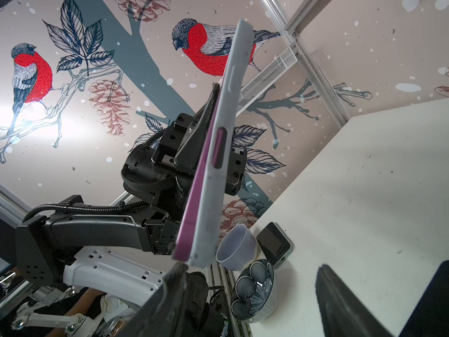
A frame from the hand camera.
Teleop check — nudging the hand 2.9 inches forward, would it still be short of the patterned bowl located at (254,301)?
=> yes
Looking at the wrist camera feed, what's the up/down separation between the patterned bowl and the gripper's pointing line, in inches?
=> down by 13.4 inches
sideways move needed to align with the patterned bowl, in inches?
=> right by 0.3 inches
